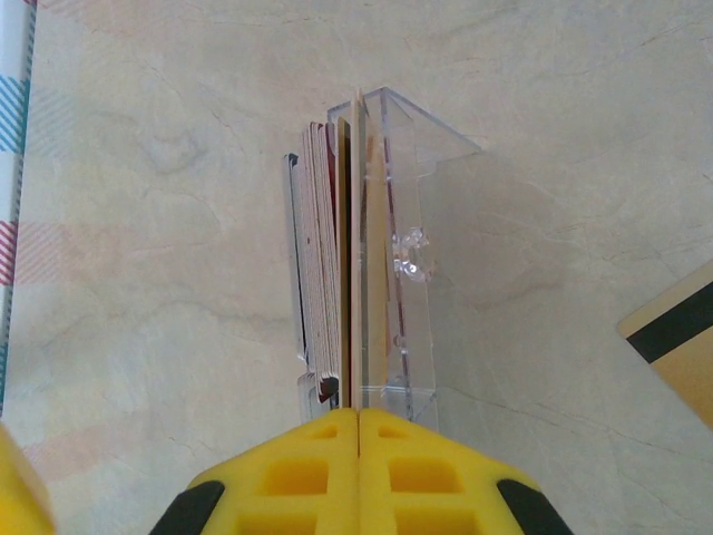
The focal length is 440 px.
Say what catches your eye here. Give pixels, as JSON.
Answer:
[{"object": "gold card", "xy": [354, 223]}]

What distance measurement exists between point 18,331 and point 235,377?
39.7 centimetres

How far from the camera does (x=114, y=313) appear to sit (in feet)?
1.34

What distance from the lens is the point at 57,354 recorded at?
0.48 meters

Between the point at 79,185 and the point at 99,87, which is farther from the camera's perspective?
the point at 79,185

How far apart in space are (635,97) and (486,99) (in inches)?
2.44

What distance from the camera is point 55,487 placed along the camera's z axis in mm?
496

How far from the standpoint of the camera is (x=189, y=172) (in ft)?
1.11

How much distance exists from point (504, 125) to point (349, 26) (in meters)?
0.11

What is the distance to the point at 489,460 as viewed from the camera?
2.69 inches

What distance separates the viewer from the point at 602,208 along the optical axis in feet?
0.61

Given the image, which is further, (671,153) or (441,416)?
(441,416)

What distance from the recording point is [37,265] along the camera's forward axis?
0.50m

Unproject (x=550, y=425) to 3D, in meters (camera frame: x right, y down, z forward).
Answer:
(0.092, 0.072, 0.200)

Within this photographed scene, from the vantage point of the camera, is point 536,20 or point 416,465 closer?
point 416,465

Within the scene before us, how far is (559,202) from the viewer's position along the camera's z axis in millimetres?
194

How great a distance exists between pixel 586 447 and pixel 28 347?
59.4cm

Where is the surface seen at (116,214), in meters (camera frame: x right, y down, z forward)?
(-0.216, -0.050, 0.400)
